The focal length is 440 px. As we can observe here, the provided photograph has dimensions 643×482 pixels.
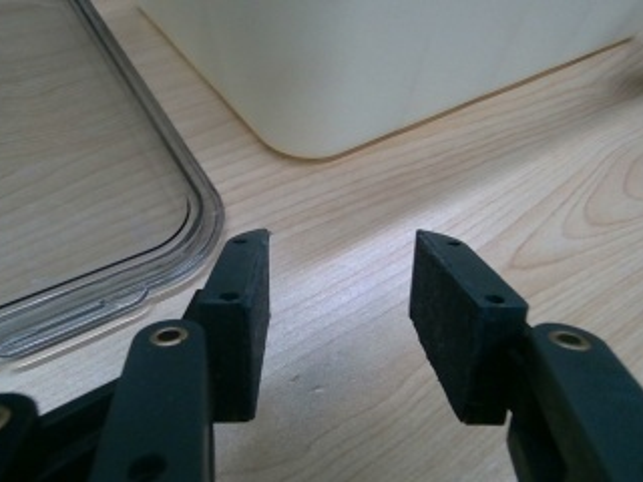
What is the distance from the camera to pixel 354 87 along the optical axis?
0.509ft

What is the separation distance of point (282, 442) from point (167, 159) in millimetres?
115

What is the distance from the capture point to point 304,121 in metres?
0.162

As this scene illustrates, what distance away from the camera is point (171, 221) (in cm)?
15.1

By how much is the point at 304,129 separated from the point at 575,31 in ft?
0.533

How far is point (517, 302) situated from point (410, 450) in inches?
2.45

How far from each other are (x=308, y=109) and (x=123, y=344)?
0.099 metres

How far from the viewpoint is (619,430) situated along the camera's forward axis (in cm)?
5.2

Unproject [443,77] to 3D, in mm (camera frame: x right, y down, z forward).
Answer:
(51, -69, 185)

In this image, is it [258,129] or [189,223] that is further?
[258,129]

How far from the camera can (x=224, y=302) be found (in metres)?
0.072

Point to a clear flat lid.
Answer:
[25, 201]

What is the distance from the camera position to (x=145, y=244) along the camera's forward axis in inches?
5.67

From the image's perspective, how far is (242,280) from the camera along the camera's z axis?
3.13 inches

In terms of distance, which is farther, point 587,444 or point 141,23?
point 141,23

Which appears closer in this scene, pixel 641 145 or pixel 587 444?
pixel 587 444

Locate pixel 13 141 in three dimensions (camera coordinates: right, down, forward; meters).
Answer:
(-0.124, -0.040, 0.168)

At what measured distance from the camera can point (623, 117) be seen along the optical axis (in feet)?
0.753
